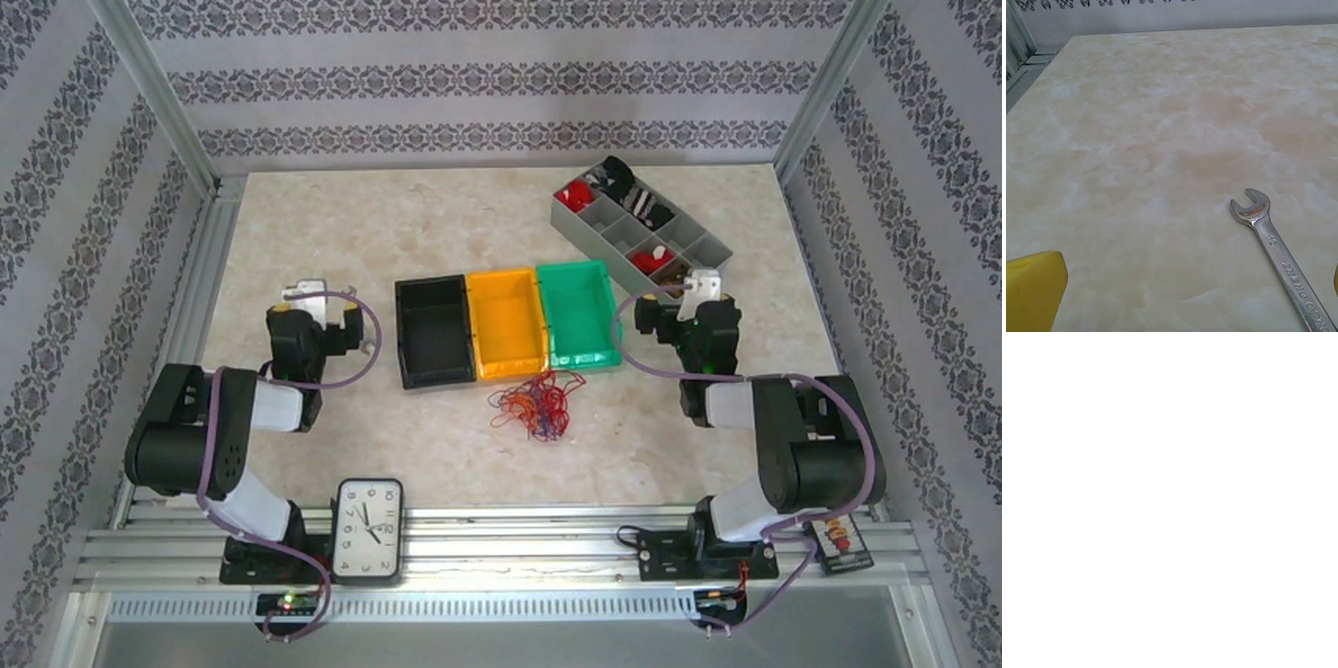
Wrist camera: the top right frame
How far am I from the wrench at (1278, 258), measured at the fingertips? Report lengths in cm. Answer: 8.3
